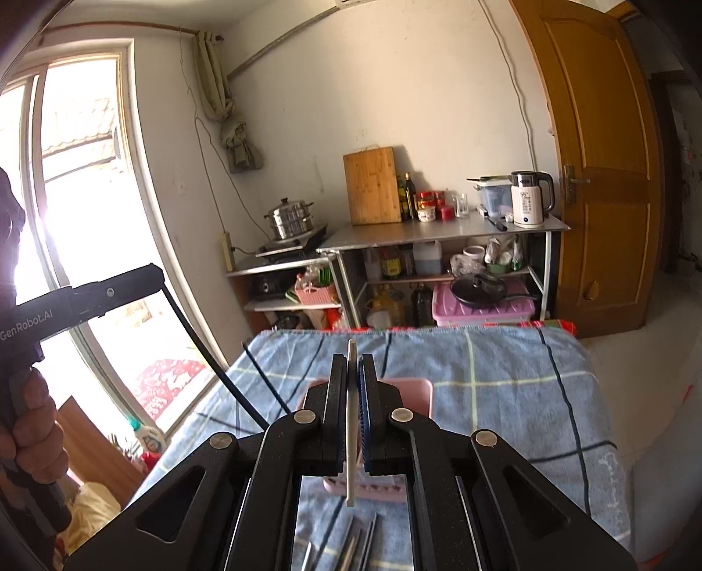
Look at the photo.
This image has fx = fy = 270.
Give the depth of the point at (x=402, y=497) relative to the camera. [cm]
26.3 cm.
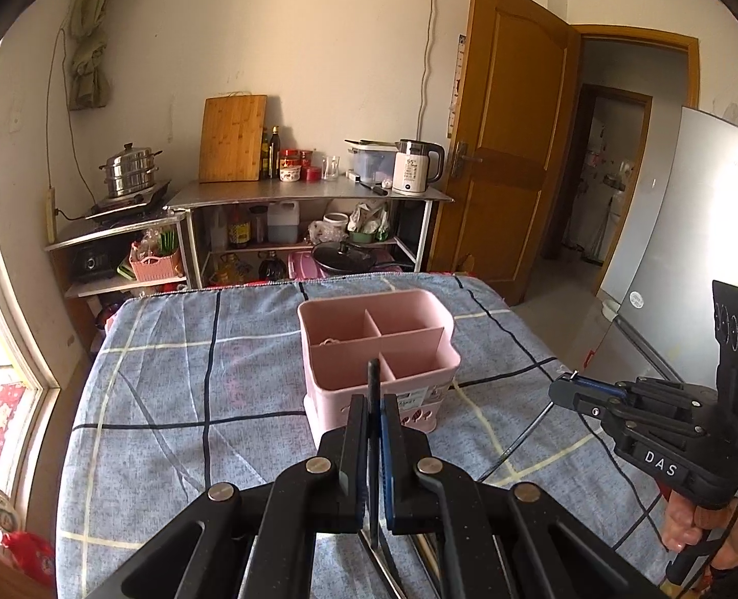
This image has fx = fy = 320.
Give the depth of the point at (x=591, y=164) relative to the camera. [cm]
263.8 cm.
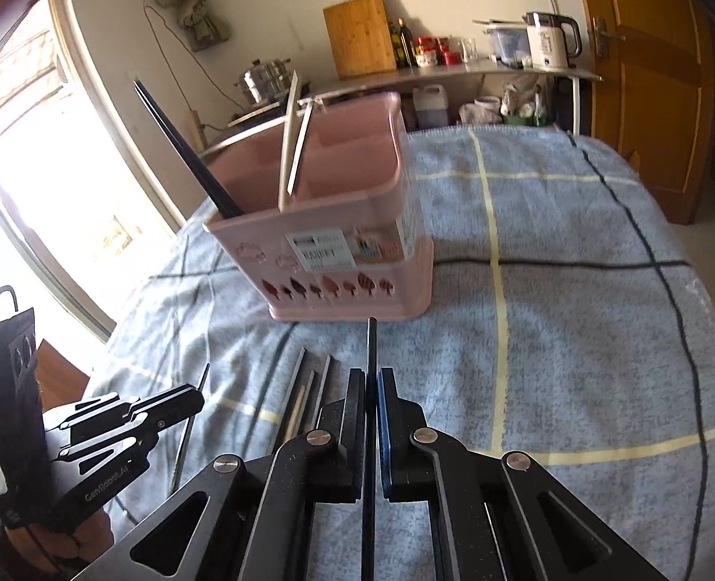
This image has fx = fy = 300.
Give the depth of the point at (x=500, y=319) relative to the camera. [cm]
19.1 cm.
